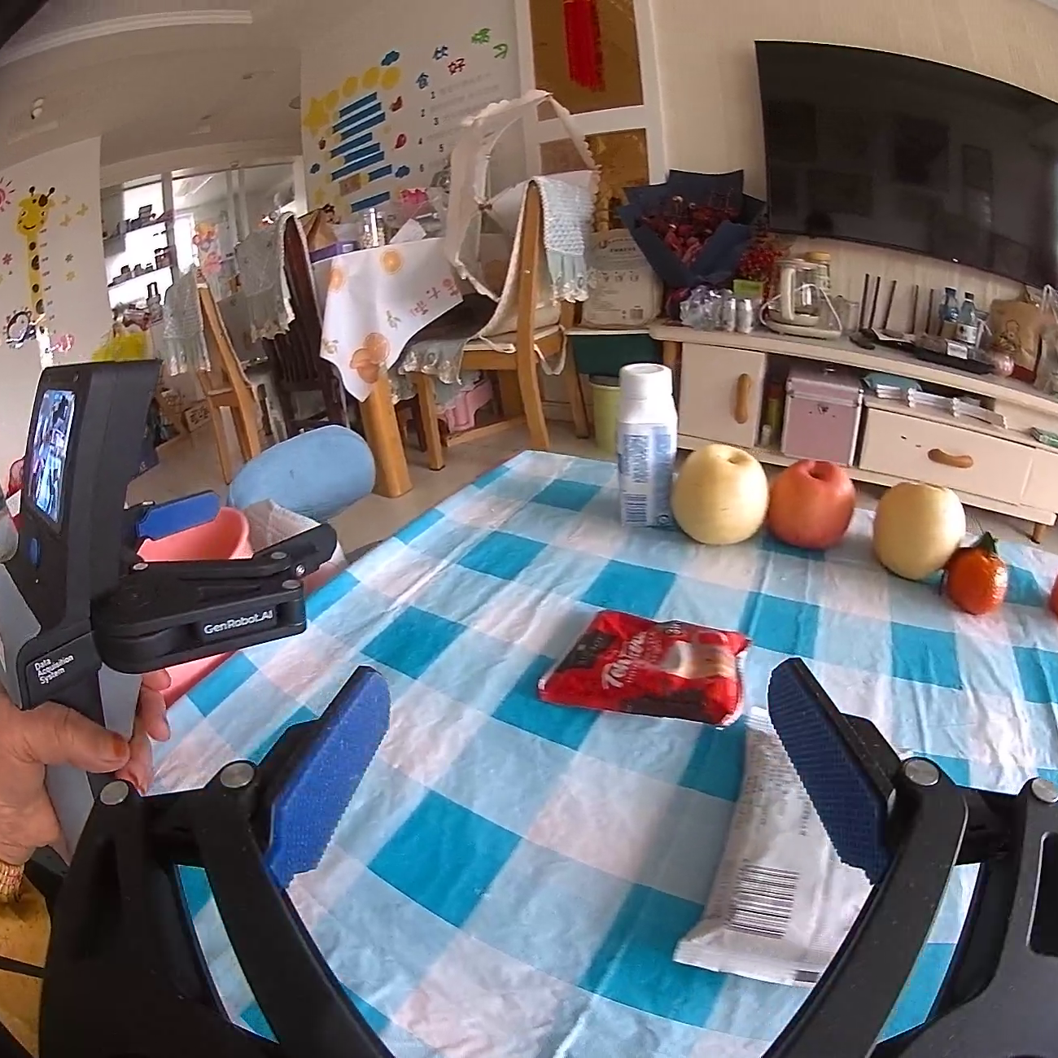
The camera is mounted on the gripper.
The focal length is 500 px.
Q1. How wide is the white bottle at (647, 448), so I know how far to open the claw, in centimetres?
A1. About 4.8 centimetres, judging by the image.

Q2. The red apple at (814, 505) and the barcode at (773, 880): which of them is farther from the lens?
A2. The red apple is the farther one.

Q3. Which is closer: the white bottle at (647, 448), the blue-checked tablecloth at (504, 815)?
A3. The closer one is the blue-checked tablecloth.

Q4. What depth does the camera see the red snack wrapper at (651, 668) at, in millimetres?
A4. Looks like 267 millimetres.

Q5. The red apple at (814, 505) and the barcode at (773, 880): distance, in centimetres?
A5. It comes to 28.2 centimetres.

